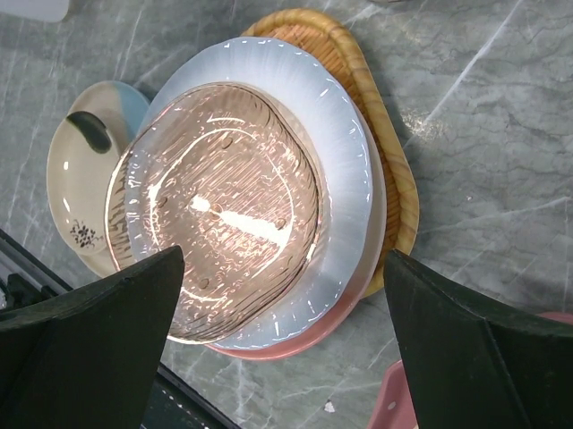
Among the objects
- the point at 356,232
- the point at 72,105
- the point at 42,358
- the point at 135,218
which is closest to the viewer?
the point at 42,358

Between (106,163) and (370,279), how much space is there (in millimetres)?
309

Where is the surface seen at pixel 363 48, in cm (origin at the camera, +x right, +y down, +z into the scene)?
(4.6, -10.7, 22.9)

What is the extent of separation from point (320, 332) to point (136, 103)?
0.277 meters

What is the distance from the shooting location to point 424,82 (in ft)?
0.692

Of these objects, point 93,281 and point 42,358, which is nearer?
point 42,358

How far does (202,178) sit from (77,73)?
0.297 metres

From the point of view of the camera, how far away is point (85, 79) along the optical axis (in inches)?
15.72

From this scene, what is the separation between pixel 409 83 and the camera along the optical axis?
216mm

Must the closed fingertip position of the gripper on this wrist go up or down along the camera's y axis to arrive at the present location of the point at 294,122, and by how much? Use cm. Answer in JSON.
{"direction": "up", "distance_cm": 6.7}

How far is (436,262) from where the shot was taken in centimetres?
21.5

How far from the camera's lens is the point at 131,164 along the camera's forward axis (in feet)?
0.804

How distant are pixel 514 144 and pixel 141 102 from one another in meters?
0.309

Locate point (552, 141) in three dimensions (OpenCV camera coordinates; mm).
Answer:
(135, -37, 181)

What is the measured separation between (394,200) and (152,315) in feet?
0.460

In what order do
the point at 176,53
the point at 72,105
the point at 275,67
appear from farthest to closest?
the point at 72,105 > the point at 176,53 > the point at 275,67

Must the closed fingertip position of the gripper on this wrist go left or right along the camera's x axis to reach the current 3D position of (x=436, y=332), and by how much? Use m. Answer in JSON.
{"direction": "right", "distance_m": 0.043}

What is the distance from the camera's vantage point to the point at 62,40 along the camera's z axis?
41.9 centimetres

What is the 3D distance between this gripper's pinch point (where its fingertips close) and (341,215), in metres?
0.040

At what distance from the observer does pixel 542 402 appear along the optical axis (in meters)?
0.057

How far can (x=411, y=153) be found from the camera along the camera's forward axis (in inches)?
8.59

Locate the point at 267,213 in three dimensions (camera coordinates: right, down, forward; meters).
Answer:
(-0.015, 0.000, 0.201)

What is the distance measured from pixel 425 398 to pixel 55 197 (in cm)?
44.2

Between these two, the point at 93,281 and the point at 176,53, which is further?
the point at 93,281

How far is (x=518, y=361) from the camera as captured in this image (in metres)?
0.058

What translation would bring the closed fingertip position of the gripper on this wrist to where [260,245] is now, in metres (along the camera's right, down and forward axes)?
(-0.013, 0.000, 0.052)

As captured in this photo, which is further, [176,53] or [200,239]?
[176,53]
